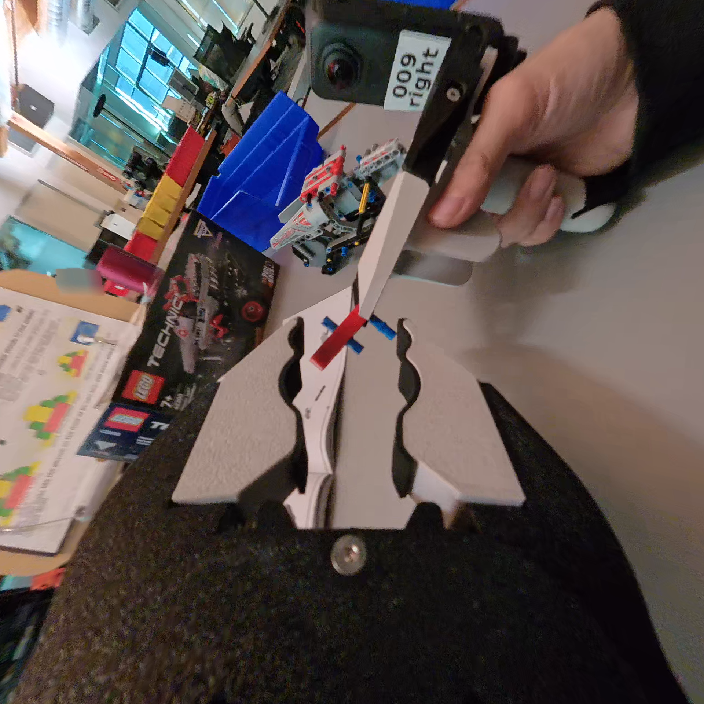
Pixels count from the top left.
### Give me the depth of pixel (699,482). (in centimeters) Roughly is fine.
12 centimeters or so.

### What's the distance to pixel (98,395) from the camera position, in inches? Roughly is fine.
I'd say 15 inches.

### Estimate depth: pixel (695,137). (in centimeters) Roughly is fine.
14 centimeters, roughly.

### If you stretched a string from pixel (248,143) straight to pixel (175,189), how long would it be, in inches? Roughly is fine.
I get 61 inches.

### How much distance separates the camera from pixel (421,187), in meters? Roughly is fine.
Maybe 0.13 meters.

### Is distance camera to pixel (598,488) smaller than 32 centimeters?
yes

